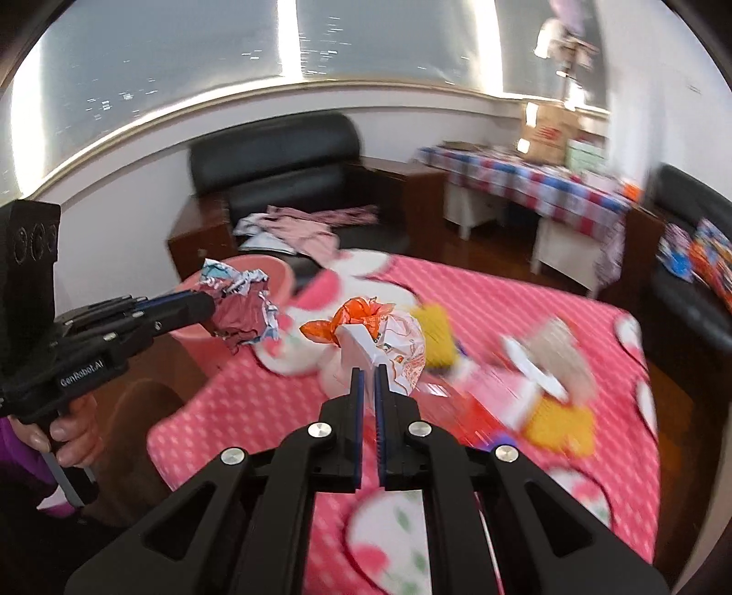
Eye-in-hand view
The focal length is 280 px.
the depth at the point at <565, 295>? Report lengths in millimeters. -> The camera sees the point at <565, 295> at a depth of 354 millimeters.
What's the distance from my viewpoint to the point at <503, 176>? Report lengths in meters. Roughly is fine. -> From the viewpoint of this photo, the point at <503, 176> is 1.20 meters away.
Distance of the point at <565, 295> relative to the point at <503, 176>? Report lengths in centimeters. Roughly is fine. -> Taking depth into account, the point at <503, 176> and the point at <565, 295> are 111 centimeters apart.
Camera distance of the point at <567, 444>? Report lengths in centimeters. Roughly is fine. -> The range from the camera to the point at <567, 444> is 19 centimeters.
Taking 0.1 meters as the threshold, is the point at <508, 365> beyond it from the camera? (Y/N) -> Y
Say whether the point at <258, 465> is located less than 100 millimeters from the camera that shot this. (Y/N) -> Y
